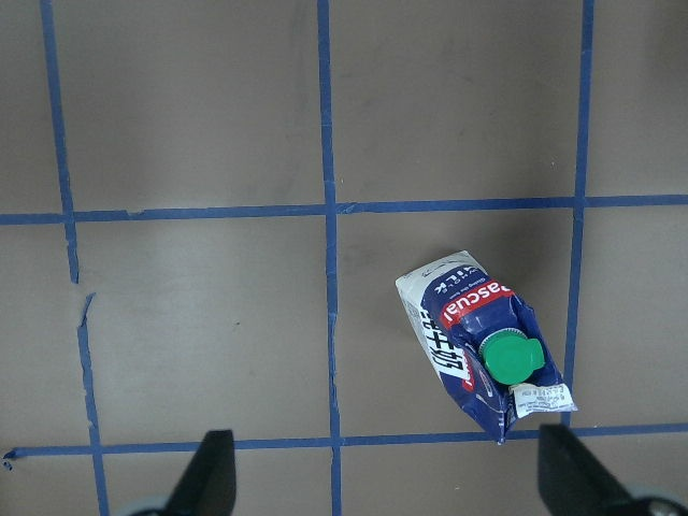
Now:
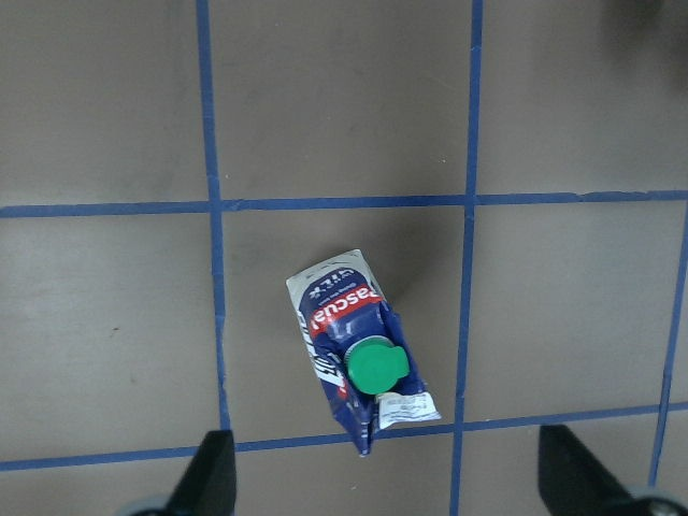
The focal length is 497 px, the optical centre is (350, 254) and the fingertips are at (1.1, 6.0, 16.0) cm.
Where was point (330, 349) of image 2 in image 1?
[466, 340]
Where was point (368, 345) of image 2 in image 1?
[504, 337]
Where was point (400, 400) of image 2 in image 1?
[535, 391]
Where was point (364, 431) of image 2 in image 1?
[501, 420]
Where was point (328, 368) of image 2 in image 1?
[451, 361]
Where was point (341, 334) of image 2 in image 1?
[474, 327]
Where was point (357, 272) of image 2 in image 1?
[479, 269]
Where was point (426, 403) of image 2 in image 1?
[563, 394]
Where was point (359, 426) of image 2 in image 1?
[495, 415]
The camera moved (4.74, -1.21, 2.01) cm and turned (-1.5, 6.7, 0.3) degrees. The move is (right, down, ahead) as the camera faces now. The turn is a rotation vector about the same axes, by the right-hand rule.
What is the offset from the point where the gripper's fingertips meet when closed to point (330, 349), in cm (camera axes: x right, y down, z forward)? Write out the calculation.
Same point in image 1: (466, 340)
Lens distortion: small
Corrected for the turn = (466, 340) rotated by (1.5, -6.7, -0.3) degrees = (406, 325)
Disparity in x = 406 - 330 = 76 px
Pixels from centre = 406 - 350 = 56 px
Depth = (focal length * move right - pixels from centre * move ahead) / disparity = (497 * 4.74 - 56 * 2.01) / 76 = (2355.78 - 112.56) / 76 = 2243.22 / 76 = 29.5 cm
Right of the camera = (x - centre x) * depth / focal length = (330 - 350) * 29.5 / 497 = -1.2 cm
Down from the camera = (y - centre y) * depth / focal length = (349 - 254) * 29.5 / 497 = 5.6 cm
Offset = (right, down, depth) - fingertips = (-1.2, 5.6, 29.5) - (1.1, 6.0, 16.0) = (-2.3, -0.4, 13.5) cm
Is that point where the fingertips would close? no
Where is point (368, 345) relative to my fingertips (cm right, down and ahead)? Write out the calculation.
Same point in image 1: (504, 337)
Lens distortion: small
Corrected for the turn = (504, 337) rotated by (1.5, -6.7, -0.3) degrees = (442, 321)
Disparity in x = 442 - 368 = 74 px
Pixels from centre = 442 - 350 = 92 px
Depth = (focal length * move right - pixels from centre * move ahead) / disparity = (497 * 4.74 - 92 * 2.01) / 74 = (2355.78 - 184.92) / 74 = 2170.86 / 74 = 29.3 cm
Right of the camera = (x - centre x) * depth / focal length = (368 - 350) * 29.3 / 497 = 1.1 cm
Down from the camera = (y - centre y) * depth / focal length = (345 - 254) * 29.3 / 497 = 5.4 cm
Offset = (right, down, depth) - fingertips = (1.1, 5.4, 29.3) - (1.1, 6.0, 16.0) = (0.0, -0.6, 13.3) cm
Is that point where the fingertips would close? no
